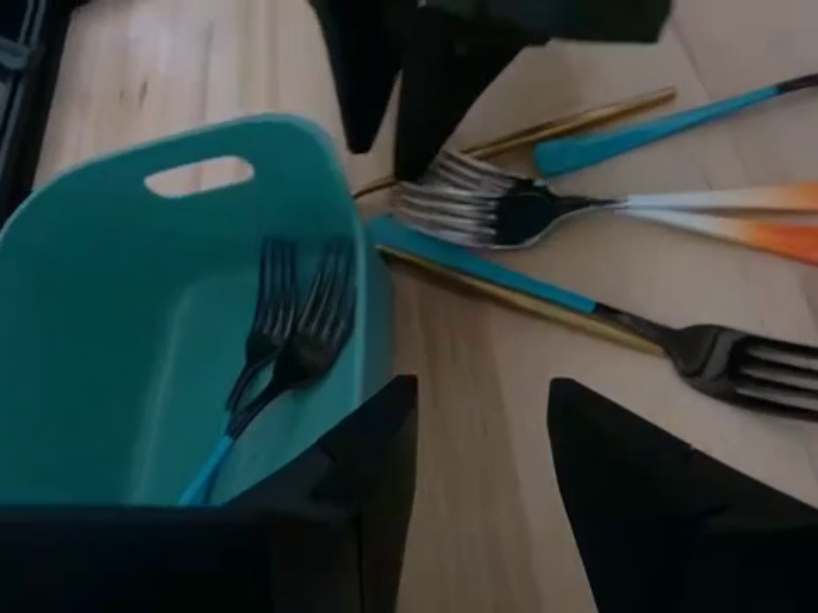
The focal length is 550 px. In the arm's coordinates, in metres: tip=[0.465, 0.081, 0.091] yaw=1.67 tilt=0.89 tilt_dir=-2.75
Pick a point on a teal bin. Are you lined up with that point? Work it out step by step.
Teal bin: pixel (77, 414)
Where the gripper would land, going straight down: (570, 491)
Offset right in the image ~ -0.184 m
Offset up in the image ~ 0.032 m
Image right, in the arm's axes = (cos(yaw), sin(yaw)) = (cos(1.67), sin(1.67)) = (-0.099, 0.995)
Image up, in the arm's axes = (-sin(yaw), cos(yaw)) = (-0.995, -0.099)
Move = offset right * image right + offset up * image up = -0.184 * (-0.099, 0.995) + 0.032 * (-0.995, -0.099) = (-0.014, -0.186) m
Goal = tip + move = (0.465, 0.081) + (-0.014, -0.186) = (0.451, -0.105) m
Distance to move = sqrt((-0.014)**2 + (-0.186)**2) = 0.187 m
Lined up (within 0.02 m)? 0.187 >= 0.02, so no
